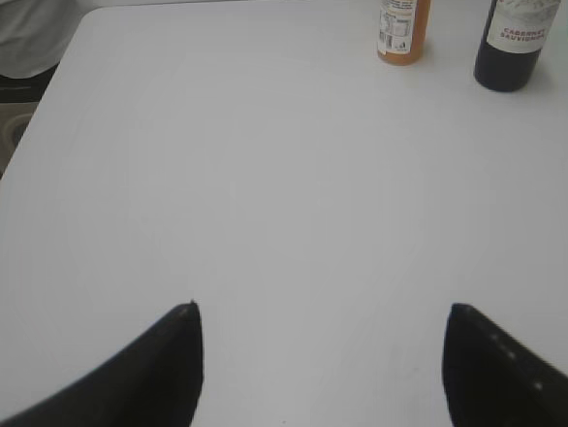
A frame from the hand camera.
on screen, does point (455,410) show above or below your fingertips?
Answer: below
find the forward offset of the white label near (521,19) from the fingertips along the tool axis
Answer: ~342 millimetres
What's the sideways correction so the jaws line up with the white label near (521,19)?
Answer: 175 millimetres to the right
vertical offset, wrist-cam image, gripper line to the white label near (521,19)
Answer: 81 millimetres up
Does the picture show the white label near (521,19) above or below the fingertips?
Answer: above
